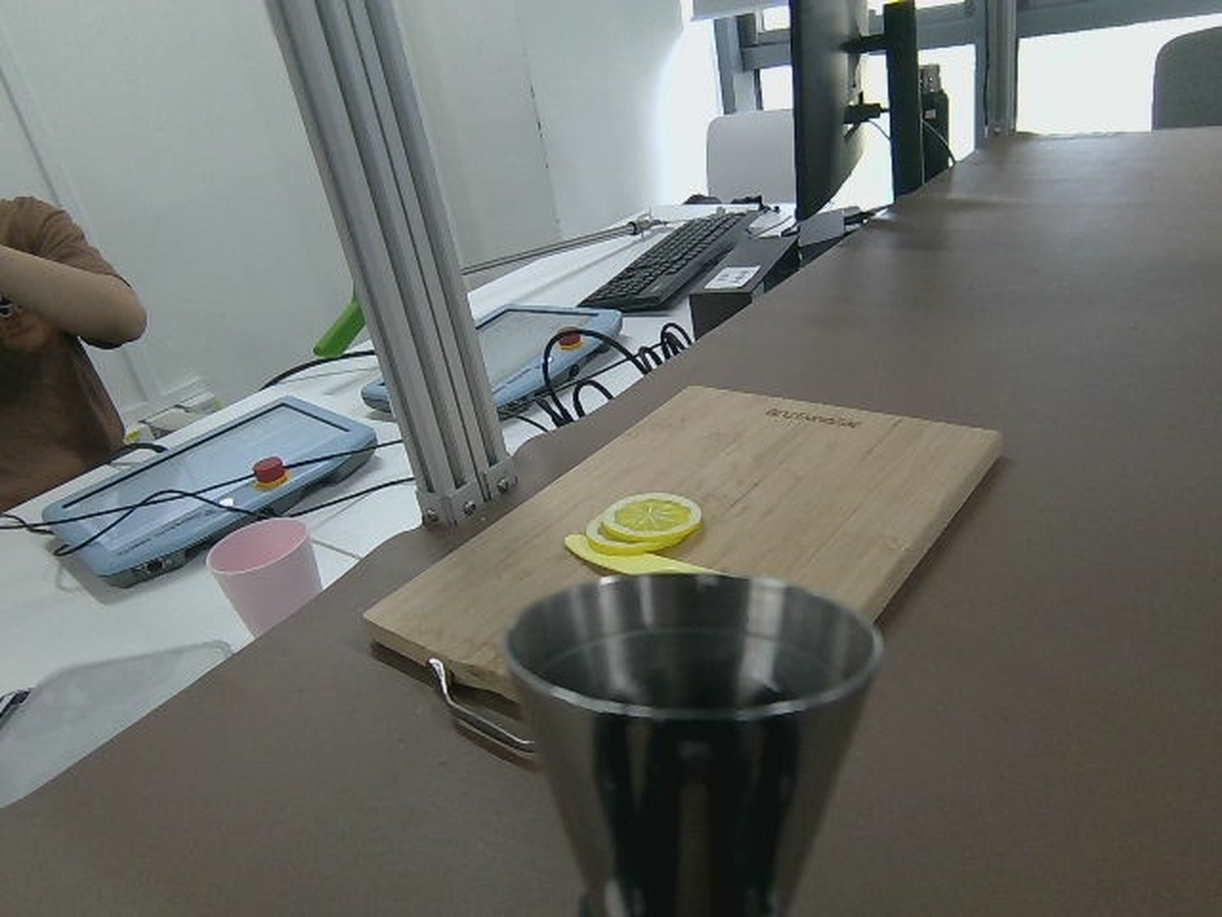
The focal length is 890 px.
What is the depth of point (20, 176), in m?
2.034
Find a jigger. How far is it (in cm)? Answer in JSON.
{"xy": [757, 692], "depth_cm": 12.9}
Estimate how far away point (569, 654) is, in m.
0.125
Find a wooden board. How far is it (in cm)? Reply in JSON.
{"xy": [821, 497], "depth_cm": 52.4}
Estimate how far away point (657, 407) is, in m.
0.715
